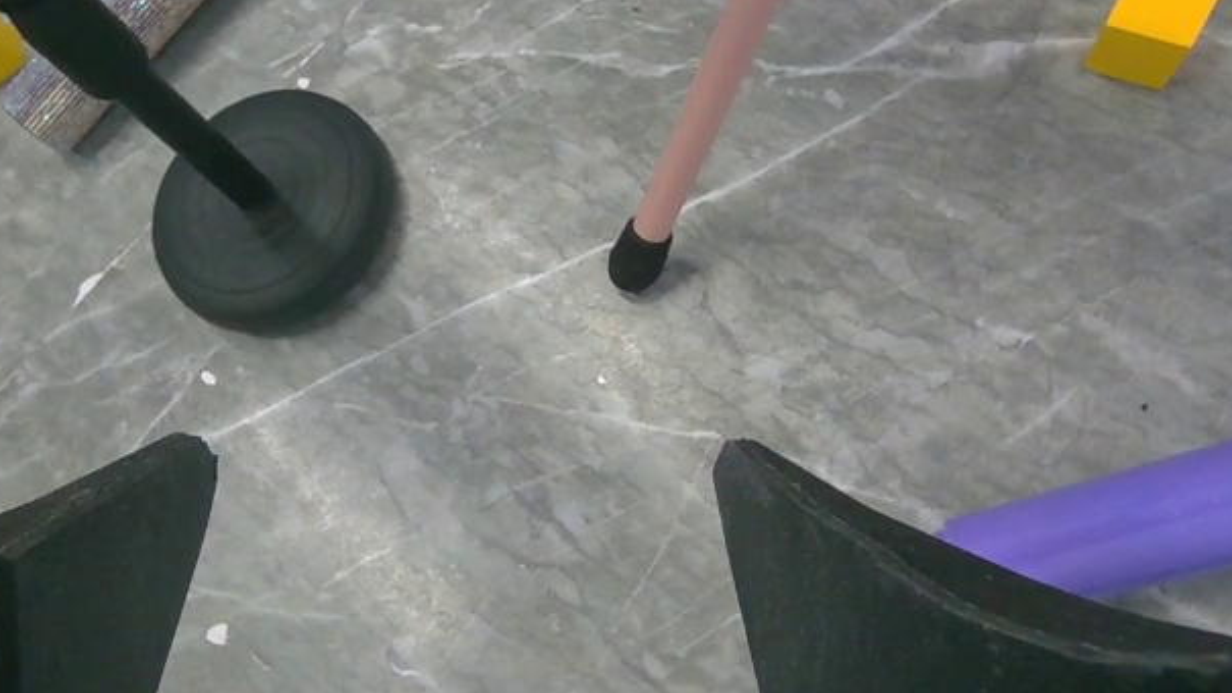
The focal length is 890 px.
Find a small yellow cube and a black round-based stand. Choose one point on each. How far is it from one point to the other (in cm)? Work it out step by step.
Small yellow cube: at (1167, 5), depth: about 27.6 cm
Black round-based stand: at (261, 261), depth: about 36.7 cm
Difference across the image: about 31.7 cm
Depth difference = 36.7 - 27.6 = 9.1 cm
Total distance = sqrt(difference across the image^2 + depth difference^2) = sqrt(31.7^2 + 9.1^2) = 33.0 cm
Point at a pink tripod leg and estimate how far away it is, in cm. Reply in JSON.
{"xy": [638, 235], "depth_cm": 31.0}
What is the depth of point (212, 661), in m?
0.35
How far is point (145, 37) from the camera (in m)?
0.42
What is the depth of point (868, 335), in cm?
30.3
